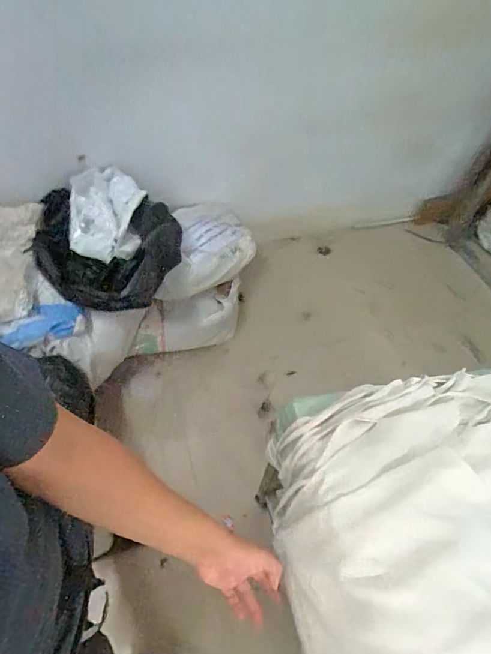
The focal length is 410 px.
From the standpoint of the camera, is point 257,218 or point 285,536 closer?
point 285,536

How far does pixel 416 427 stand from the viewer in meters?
0.602

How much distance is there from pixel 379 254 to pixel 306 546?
1.486 meters

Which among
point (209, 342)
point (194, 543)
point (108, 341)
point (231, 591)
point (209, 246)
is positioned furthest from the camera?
point (209, 342)

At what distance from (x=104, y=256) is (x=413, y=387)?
2.845 feet

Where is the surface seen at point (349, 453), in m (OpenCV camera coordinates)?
(0.138, 0.168, 0.545)

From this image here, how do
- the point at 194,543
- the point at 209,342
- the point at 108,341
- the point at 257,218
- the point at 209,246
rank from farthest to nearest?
the point at 257,218 > the point at 209,342 > the point at 209,246 > the point at 108,341 > the point at 194,543

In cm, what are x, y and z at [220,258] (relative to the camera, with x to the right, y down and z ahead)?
(-7.6, -20.7, 125.3)

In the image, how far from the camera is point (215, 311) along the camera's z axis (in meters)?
1.333

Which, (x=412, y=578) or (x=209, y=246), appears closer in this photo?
(x=412, y=578)

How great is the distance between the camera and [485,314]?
1.732 m

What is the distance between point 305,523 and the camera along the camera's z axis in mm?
527

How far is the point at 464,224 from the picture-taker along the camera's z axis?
1727 millimetres

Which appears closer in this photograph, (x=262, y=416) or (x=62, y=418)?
(x=62, y=418)

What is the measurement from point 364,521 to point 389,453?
10.1 cm

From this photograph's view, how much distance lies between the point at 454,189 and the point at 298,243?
2.140ft

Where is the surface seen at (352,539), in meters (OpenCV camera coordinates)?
(0.128, 0.255, 0.496)

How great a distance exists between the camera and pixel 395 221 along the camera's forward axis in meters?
1.783

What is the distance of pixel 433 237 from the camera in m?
1.784

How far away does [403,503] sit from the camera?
52.1 cm

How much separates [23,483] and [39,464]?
0.022m

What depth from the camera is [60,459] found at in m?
0.372

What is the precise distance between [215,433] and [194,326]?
0.426 metres
